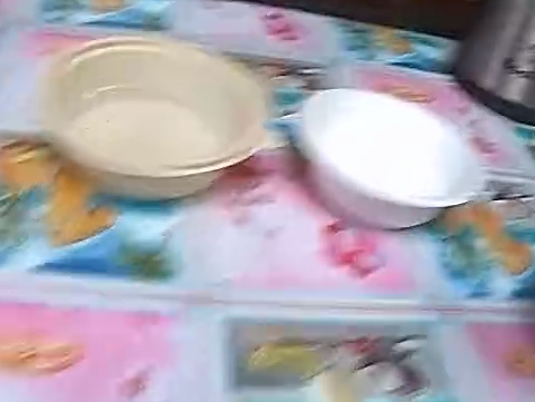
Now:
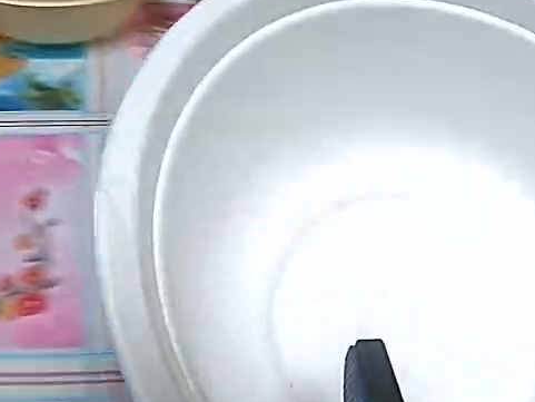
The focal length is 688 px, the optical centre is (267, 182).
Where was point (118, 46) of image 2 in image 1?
[206, 204]
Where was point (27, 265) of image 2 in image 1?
out of view
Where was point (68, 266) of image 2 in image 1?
out of view
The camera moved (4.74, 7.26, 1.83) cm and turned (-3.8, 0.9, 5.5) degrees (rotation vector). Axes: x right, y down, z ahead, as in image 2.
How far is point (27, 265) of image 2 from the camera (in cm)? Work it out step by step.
In image 1: out of view, so can't triangulate
Estimated depth: about 27.1 cm
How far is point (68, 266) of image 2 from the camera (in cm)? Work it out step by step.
In image 1: out of view, so can't triangulate
Estimated depth: about 27.4 cm
